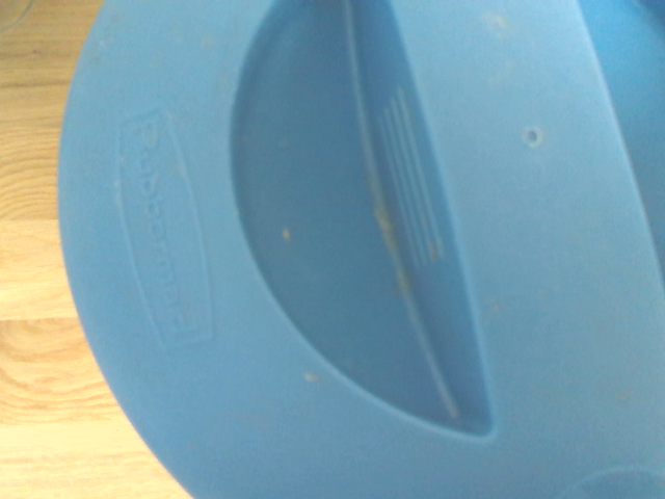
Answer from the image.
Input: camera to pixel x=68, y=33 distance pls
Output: The depth of pixel x=68, y=33 is 13.7 in.
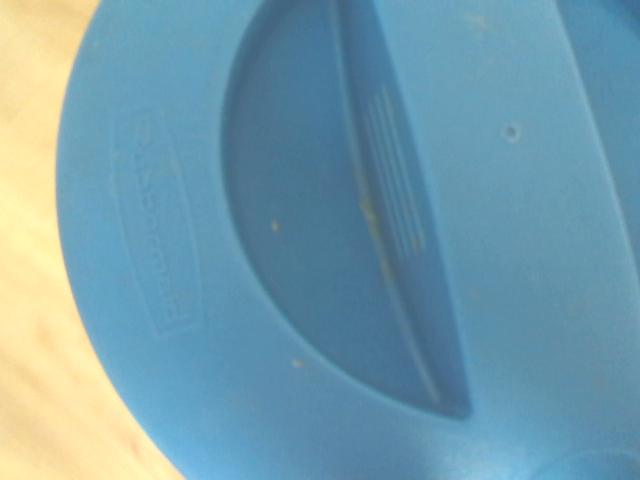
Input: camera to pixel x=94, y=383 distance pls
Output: The depth of pixel x=94, y=383 is 16.2 in.
